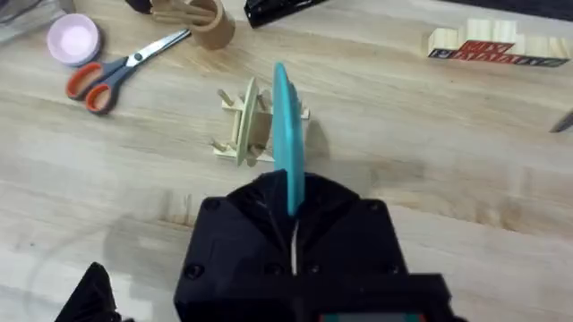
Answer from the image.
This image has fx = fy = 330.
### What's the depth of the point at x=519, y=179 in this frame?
0.45 meters from the camera.

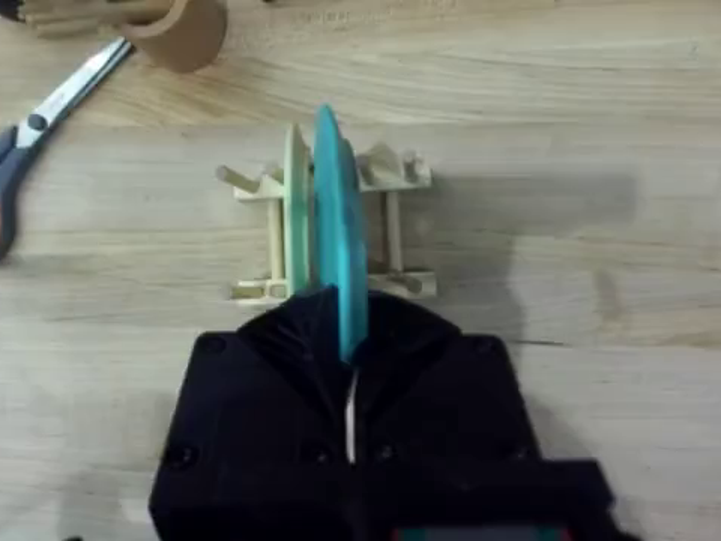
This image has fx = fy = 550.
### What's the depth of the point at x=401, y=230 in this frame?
0.35 meters from the camera.

